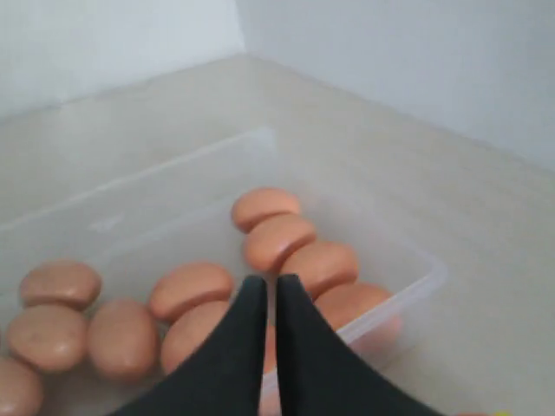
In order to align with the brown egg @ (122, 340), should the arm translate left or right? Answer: Left
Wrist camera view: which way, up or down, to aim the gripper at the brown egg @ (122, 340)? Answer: Down
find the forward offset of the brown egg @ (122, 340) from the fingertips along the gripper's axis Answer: Roughly 0.115 meters
